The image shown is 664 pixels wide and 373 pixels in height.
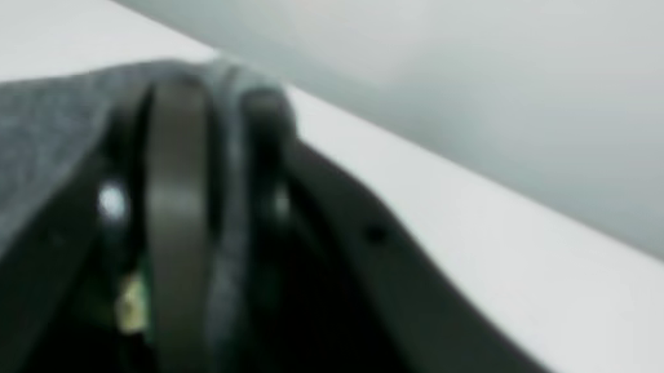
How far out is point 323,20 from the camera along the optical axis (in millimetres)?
601

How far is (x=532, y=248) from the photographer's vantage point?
552 millimetres

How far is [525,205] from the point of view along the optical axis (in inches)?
22.85

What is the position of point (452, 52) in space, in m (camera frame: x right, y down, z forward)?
(0.090, -0.105, 0.572)

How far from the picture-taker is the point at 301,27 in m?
0.61

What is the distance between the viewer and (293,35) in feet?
2.04

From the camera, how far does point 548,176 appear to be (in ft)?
1.97

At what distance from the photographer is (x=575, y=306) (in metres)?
0.53

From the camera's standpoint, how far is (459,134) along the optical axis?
611 millimetres

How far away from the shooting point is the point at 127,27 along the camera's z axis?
60.6 centimetres
